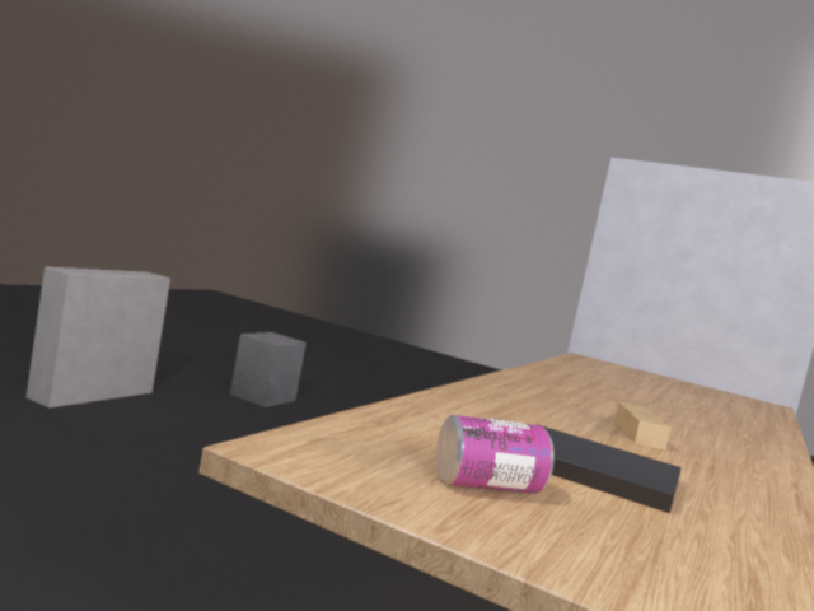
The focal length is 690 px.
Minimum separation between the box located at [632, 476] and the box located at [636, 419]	15.2 centimeters
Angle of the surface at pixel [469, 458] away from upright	6°
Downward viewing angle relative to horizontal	6°
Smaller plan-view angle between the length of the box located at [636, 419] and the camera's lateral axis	87°
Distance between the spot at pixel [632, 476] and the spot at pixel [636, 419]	29.1 centimeters
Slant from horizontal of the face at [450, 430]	88°
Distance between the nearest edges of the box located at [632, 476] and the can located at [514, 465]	5.6 centimeters
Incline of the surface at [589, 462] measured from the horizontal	2°
